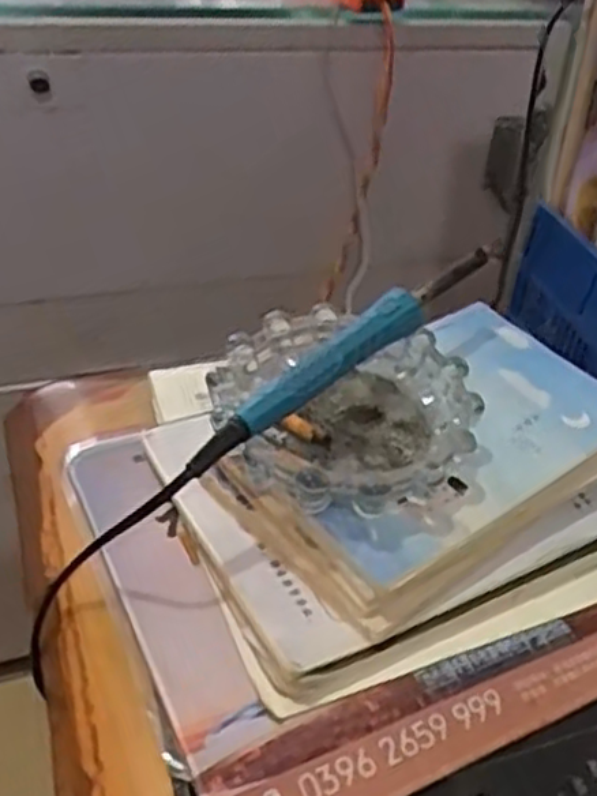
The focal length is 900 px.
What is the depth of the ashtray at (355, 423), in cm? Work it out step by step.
Endpoints: (210, 411), (484, 409)
Actual size ~ 14.0 cm
Apparent size = sqrt((484 - 210)**2 + (411 - 409)**2) = 274 px
Distance = focal length * actual size / apparent size = 900 * 14.0 / 274 = 46.0 cm
